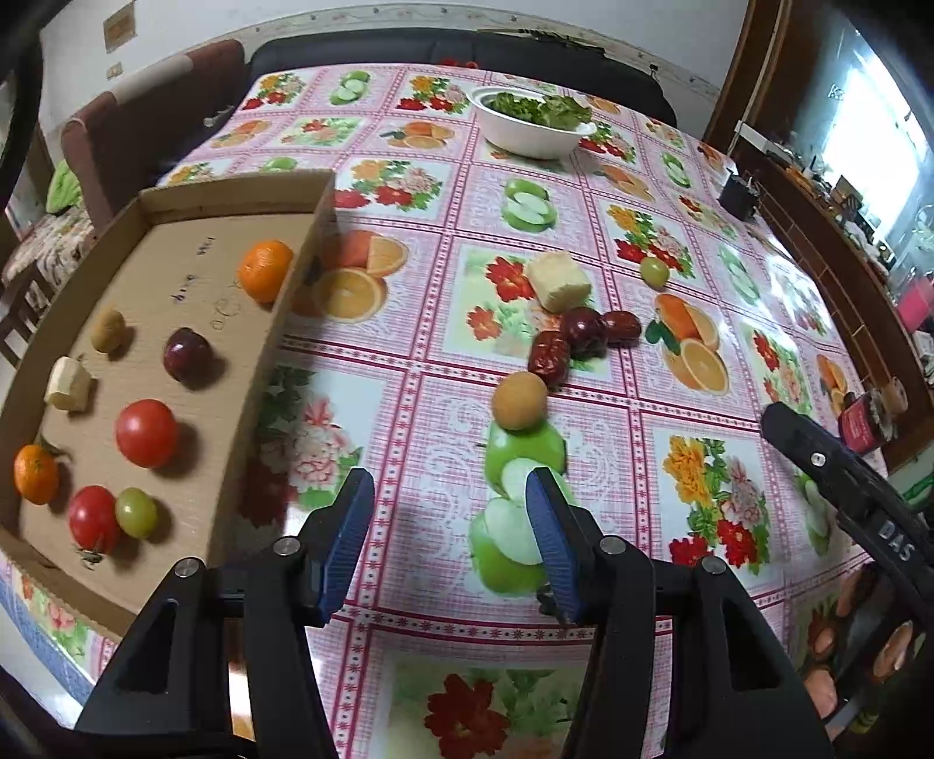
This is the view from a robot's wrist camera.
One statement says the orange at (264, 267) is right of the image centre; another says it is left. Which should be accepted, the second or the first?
The second
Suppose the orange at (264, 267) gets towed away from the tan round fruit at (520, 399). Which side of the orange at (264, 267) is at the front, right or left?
Left
